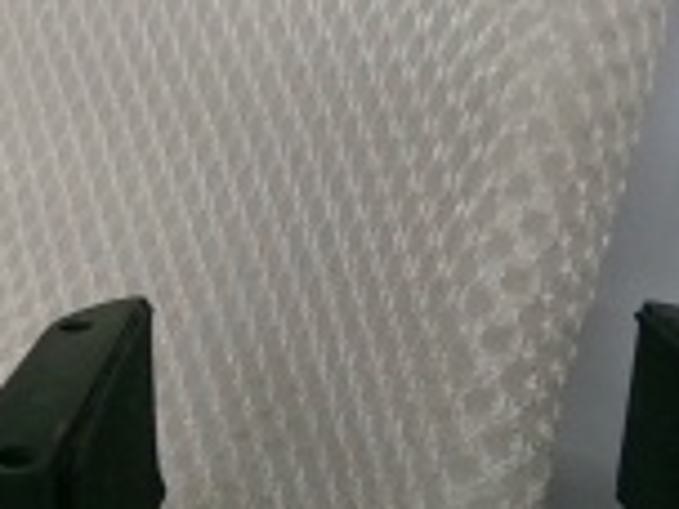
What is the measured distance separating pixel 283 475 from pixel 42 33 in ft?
0.289

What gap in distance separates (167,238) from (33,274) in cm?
2.2

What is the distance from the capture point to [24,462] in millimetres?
72

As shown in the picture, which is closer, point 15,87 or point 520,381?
point 520,381

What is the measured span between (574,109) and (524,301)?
0.095 ft

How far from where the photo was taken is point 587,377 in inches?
5.18

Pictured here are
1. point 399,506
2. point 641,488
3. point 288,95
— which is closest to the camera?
point 641,488

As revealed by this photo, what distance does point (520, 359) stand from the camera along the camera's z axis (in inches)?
5.11

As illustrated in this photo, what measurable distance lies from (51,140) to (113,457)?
8.8 centimetres

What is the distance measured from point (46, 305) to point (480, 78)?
0.075 metres

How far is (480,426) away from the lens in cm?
12.7

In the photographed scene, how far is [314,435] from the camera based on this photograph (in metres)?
0.134

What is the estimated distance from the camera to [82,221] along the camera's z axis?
5.99 inches

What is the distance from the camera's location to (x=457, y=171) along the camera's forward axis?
0.456ft

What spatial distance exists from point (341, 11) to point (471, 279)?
0.053 m

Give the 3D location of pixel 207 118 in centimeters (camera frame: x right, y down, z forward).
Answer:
(-2.1, -2.1, 15.7)

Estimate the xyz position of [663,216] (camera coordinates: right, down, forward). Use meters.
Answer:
(0.046, -0.005, 0.140)

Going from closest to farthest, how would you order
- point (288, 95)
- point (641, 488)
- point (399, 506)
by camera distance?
point (641, 488), point (399, 506), point (288, 95)

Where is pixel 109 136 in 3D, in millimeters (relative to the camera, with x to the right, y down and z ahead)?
(-37, -19, 158)

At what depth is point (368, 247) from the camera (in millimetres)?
144

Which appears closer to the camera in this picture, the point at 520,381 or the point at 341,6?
the point at 520,381

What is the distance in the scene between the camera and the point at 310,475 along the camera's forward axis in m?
0.132

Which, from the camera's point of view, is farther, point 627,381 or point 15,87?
point 15,87
